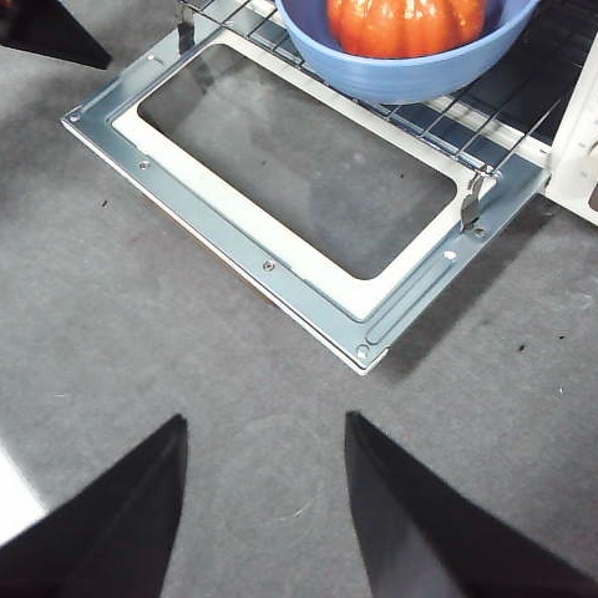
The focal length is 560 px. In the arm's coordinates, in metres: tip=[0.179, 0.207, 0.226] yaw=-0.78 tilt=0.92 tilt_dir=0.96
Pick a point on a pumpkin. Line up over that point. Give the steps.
Pumpkin: pixel (403, 21)
Spot straight below the gripper: (343, 546)
Offset right in the image: about 0.056 m
Offset up in the image: about 0.224 m
Image right, in the arm's axes = (cos(yaw), sin(yaw)) = (cos(-0.78), sin(-0.78)) = (0.711, -0.703)
Image up, in the arm's axes = (-sin(yaw), cos(yaw)) = (0.703, 0.711)
Move = offset right * image right + offset up * image up = 0.056 * (0.711, -0.703) + 0.224 * (0.703, 0.711) = (0.197, 0.120) m
New position = tip + move = (0.179, 0.207) + (0.197, 0.120) = (0.376, 0.327) m
Length of the move = sqrt(0.197^2 + 0.120^2) = 0.231 m
Lined up before the move (within 0.02 m)? 0.231 >= 0.02, so no
